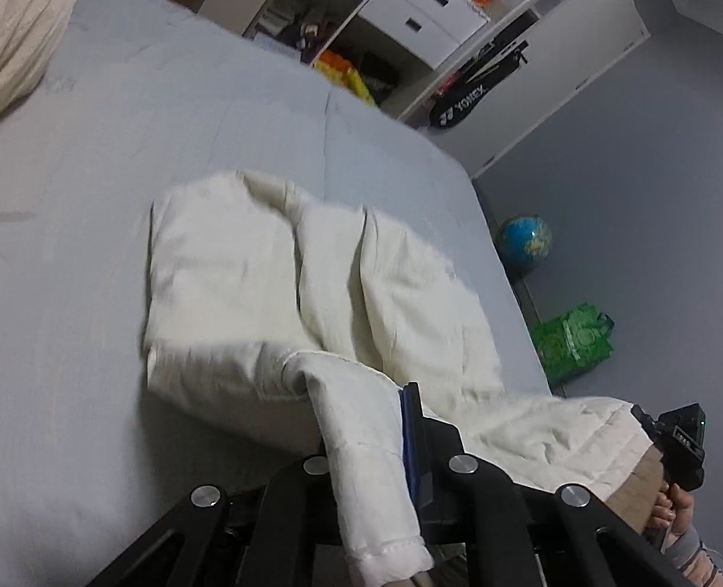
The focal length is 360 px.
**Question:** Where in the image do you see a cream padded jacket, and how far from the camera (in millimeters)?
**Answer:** (x=298, y=275), 364 millimeters

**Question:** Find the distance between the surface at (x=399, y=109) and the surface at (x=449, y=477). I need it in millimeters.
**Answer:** about 1803 millimeters

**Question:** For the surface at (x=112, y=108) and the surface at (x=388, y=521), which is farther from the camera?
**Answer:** the surface at (x=112, y=108)

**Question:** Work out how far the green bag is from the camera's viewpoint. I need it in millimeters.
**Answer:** about 1441 millimeters

